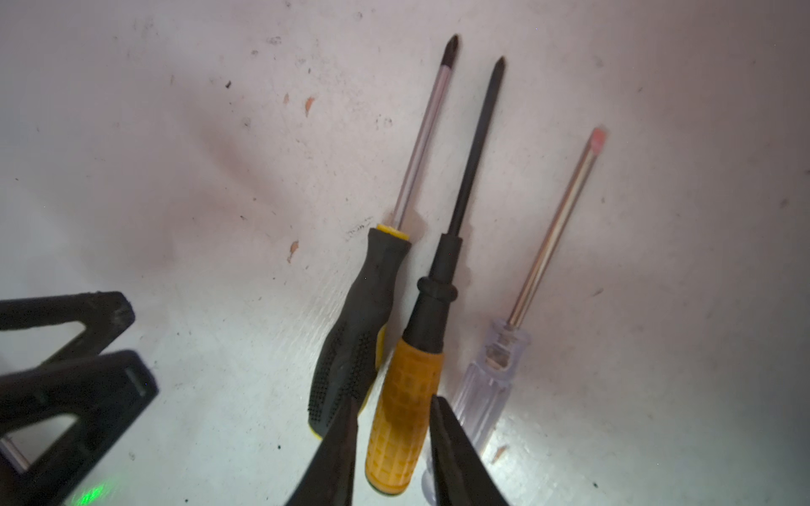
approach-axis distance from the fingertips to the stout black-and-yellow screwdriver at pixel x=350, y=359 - 1.7 cm
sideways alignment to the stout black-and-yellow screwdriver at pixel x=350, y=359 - left by 1.3 cm
